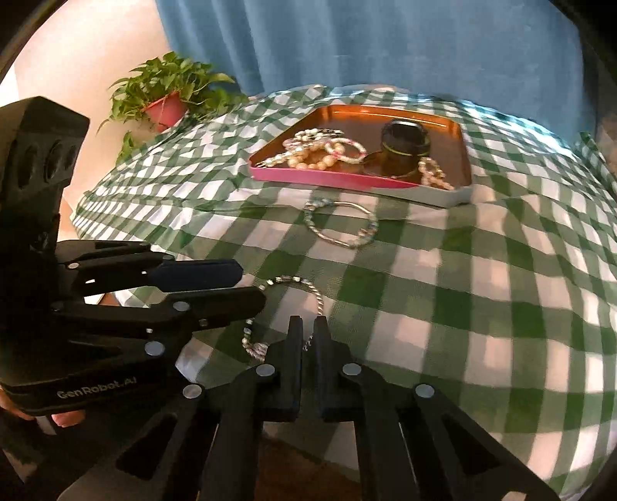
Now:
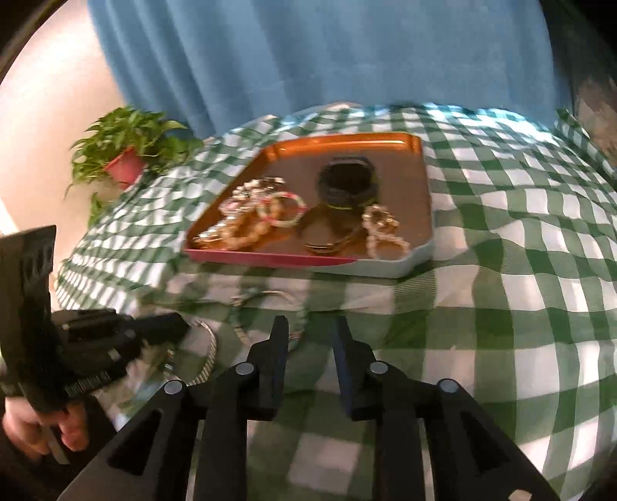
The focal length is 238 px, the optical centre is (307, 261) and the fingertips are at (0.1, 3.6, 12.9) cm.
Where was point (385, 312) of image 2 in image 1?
[439, 226]
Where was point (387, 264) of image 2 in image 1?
[442, 192]
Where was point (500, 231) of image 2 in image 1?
[520, 197]
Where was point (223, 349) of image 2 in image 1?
[296, 243]
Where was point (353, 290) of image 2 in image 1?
[414, 208]
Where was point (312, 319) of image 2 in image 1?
[381, 225]
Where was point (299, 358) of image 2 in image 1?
[372, 250]
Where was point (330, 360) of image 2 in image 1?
[399, 253]
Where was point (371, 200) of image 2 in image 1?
[426, 154]
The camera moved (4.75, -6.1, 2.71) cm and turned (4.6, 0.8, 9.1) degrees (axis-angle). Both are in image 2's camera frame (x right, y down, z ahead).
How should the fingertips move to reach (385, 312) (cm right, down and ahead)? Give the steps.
Same point in image 1: (439, 226)
Lens distortion: too large to triangulate
Depth ≈ 13.7 cm
Right of the camera ≈ 4.8 cm
Down from the camera ≈ 3.1 cm
From the fingertips = (right, down, depth) - fingertips = (4.8, 3.1, 13.7) - (0.1, 3.6, 12.9) = (4.7, -0.5, 0.8) cm
Would the fingertips close on that exact spot? maybe
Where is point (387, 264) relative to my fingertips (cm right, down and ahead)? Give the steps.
Same point in image 1: (442, 192)
Lens distortion: too large to triangulate
Depth ≈ 14.4 cm
Right of the camera ≈ 5.1 cm
Down from the camera ≈ 0.2 cm
From the fingertips = (right, down, depth) - fingertips = (5.1, 0.2, 14.4) - (0.1, 3.6, 12.9) = (5.0, -3.4, 1.5) cm
Would the fingertips close on that exact spot? no
